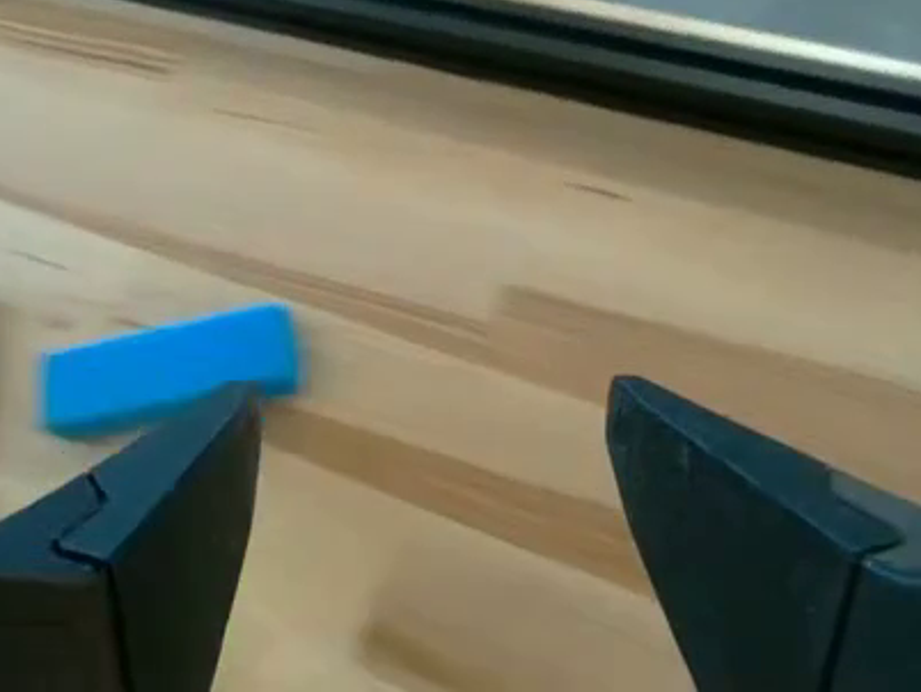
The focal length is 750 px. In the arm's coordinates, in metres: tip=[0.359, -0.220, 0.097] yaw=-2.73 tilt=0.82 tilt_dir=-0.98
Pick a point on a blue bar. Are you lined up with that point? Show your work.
Blue bar: pixel (170, 370)
Going straight down, the gripper lands at: (484, 510)
Offset right in the image ≈ -0.088 m
Offset up in the image ≈ 0.040 m
Image right, in the arm's axes = (cos(yaw), sin(yaw)) = (cos(-2.73), sin(-2.73)) = (-0.916, -0.400)
Image up, in the arm's axes = (-sin(yaw), cos(yaw)) = (0.400, -0.916)
Move = offset right * image right + offset up * image up = -0.088 * (-0.916, -0.400) + 0.040 * (0.400, -0.916) = (0.097, -0.001) m
New position = tip + move = (0.359, -0.220) + (0.097, -0.001) = (0.456, -0.221) m
Length of the move = sqrt(0.097^2 + (-0.001)^2) = 0.097 m
Lined up (within 0.02 m)? 0.097 >= 0.02, so no
